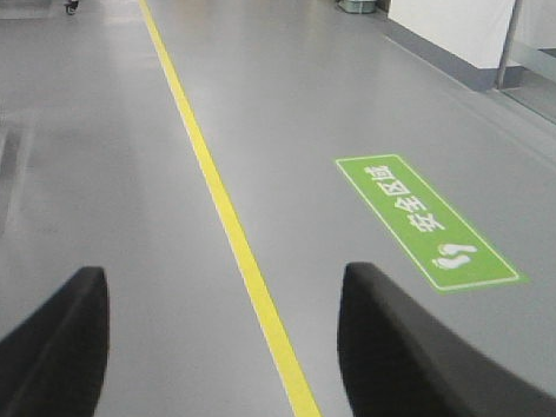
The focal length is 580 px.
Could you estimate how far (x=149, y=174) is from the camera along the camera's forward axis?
208.0cm

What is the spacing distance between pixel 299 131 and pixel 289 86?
1.693 feet

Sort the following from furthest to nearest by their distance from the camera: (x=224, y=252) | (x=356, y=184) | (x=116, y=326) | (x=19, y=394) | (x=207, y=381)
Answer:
(x=356, y=184) > (x=224, y=252) > (x=116, y=326) > (x=207, y=381) > (x=19, y=394)

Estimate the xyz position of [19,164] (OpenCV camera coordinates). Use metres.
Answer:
(-0.957, -0.161, 2.086)

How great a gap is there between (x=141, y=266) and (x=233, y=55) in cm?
196.3

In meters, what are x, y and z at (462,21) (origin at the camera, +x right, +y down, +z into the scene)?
(0.951, -0.970, 3.048)

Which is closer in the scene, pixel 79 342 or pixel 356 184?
pixel 79 342

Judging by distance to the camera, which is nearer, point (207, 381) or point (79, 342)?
point (79, 342)

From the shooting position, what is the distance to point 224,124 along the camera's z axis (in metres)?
2.485

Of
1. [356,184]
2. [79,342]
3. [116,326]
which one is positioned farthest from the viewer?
[356,184]

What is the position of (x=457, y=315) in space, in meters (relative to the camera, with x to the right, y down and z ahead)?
(0.463, 0.273, 1.598)

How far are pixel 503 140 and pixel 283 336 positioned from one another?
1.537m

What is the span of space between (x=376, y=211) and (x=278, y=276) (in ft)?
1.628

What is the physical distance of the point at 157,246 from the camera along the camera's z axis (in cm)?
169.2

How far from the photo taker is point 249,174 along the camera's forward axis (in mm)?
2128

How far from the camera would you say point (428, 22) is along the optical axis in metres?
3.319

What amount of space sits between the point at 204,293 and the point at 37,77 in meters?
1.866

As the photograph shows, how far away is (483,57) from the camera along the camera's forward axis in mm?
2979

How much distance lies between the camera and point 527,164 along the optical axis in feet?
7.762

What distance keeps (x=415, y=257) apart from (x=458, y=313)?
0.790 feet

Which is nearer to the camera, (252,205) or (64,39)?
(252,205)

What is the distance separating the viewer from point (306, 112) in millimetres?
2656

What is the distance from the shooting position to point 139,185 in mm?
2020
